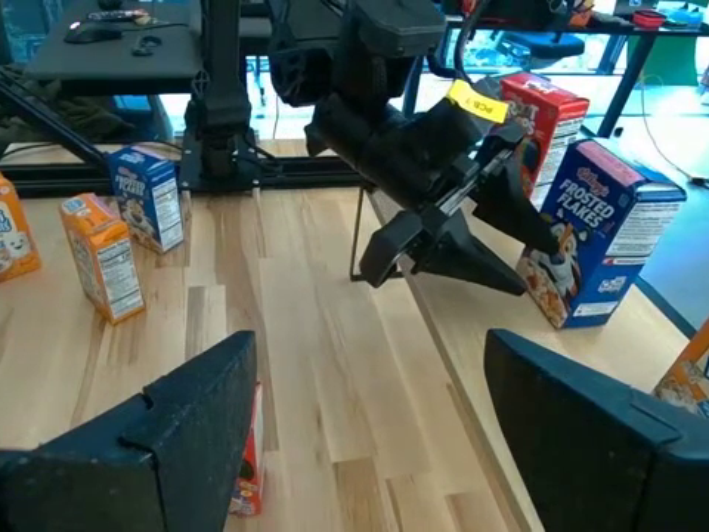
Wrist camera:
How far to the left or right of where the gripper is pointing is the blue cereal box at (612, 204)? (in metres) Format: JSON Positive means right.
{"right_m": 0.17}
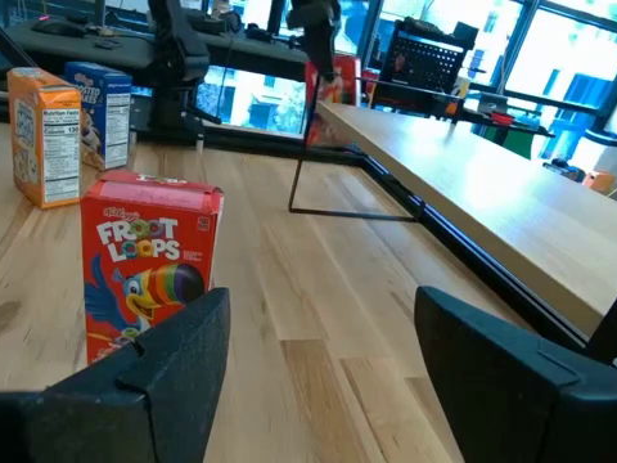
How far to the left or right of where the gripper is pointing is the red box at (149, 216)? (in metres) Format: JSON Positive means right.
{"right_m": -0.09}
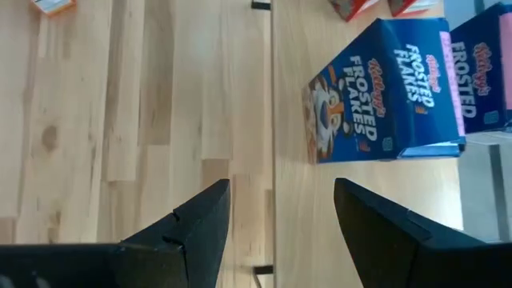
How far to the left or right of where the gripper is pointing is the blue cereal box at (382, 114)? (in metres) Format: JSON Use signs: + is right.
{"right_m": 0.05}
